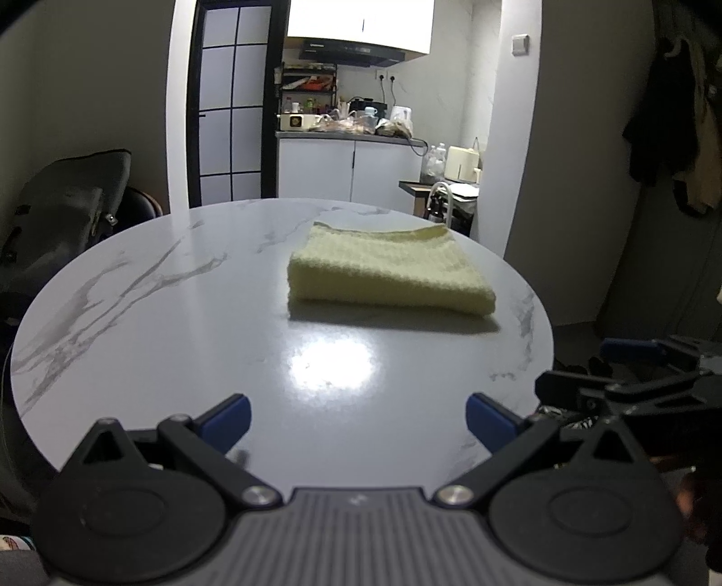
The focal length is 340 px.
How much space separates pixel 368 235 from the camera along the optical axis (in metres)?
0.38

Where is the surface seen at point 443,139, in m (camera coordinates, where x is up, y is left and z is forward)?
(1.535, -0.731, 2.496)

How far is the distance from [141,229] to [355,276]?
374mm

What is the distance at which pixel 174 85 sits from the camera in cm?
67.0

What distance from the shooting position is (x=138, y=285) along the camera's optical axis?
27.3cm

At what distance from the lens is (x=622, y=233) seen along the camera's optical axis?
1.31 metres

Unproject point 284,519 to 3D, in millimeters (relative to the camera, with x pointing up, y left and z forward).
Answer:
(-37, 13, 52)

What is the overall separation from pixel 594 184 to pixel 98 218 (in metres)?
1.76

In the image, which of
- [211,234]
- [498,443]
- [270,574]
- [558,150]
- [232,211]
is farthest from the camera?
[558,150]

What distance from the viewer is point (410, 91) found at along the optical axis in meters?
2.22

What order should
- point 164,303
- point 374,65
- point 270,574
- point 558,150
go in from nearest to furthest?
point 270,574 < point 164,303 < point 558,150 < point 374,65

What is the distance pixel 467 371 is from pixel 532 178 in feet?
3.75

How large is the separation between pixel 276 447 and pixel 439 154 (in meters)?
2.53

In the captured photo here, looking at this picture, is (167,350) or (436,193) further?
(436,193)

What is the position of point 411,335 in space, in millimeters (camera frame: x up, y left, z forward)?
(-12, -39, 244)

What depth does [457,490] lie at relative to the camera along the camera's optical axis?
0.06 m

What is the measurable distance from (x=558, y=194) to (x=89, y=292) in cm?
144.7

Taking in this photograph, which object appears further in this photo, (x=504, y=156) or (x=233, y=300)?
(x=504, y=156)

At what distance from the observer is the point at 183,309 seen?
0.808ft

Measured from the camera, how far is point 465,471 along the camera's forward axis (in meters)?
0.15

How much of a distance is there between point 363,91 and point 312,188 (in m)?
0.98

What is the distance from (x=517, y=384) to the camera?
204mm

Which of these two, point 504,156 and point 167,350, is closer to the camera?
point 167,350
